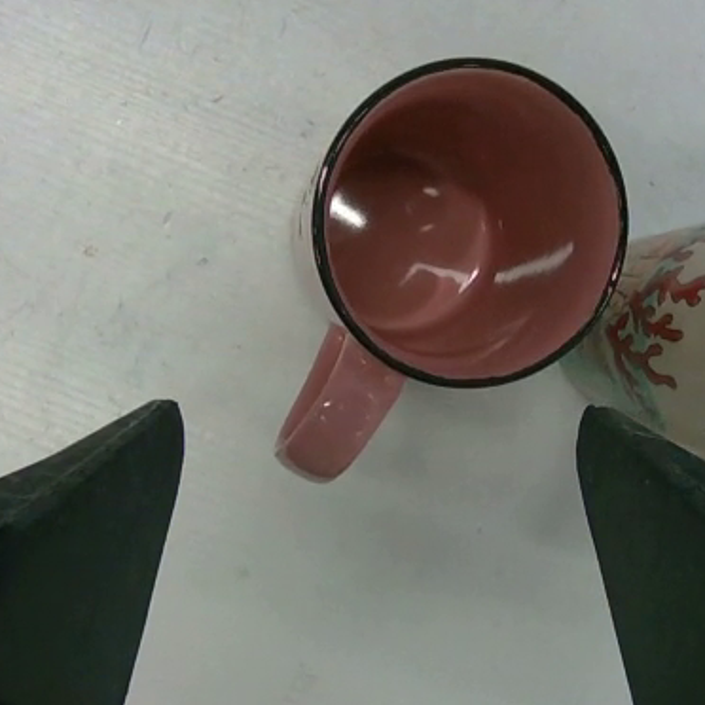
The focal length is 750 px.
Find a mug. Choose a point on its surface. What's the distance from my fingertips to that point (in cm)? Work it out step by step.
Where the fingertips would meet: at (379, 417), depth ≈ 14.9 cm
Mug: at (463, 222), depth ≈ 30.7 cm
Ahead = object depth - fingertip depth = 30.7 - 14.9 = 15.8 cm
Right of the fingertips ≈ 3.1 cm
Down from the fingertips ≈ -6.0 cm
Distance = sqrt(ahead^2 + right^2 + down^2) = sqrt(15.8^2 + 3.1^2 + (-6.0)^2) = 17.2 cm
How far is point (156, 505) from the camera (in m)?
0.131
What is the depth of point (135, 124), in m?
0.288
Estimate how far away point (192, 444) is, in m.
0.301
